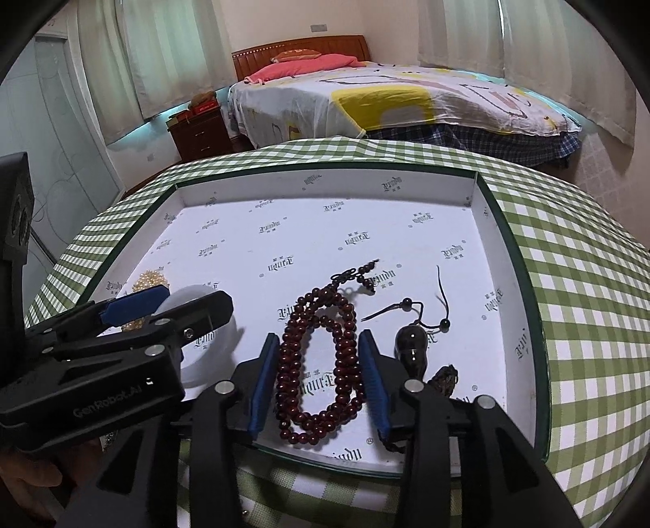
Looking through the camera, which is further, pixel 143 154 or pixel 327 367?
pixel 143 154

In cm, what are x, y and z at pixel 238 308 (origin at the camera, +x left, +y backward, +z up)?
(5.2, -15.7, -2.0)

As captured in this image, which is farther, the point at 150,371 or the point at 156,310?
the point at 156,310

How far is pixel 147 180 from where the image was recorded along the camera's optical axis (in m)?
1.913

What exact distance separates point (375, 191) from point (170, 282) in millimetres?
195

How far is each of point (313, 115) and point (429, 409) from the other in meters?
0.508

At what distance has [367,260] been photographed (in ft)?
0.544

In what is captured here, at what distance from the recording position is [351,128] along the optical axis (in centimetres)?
36.3

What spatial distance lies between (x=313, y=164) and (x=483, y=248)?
15.9 centimetres

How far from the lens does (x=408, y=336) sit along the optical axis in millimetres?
112

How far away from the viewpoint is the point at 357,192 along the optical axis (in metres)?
0.212

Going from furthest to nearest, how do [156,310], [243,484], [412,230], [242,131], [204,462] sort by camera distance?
[242,131] > [412,230] > [156,310] > [243,484] > [204,462]

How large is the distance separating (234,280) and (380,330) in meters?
0.108

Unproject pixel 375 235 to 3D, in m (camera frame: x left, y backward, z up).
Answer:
(-0.043, -0.181, 0.032)

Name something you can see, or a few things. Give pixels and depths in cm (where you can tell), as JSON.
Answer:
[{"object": "cord", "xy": [421, 314]}, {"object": "box", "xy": [325, 228], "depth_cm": 19.5}, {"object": "dark red bead string", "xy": [321, 362]}]

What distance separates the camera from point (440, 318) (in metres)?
0.129

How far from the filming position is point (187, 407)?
0.224 ft

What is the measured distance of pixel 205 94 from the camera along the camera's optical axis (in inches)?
57.69
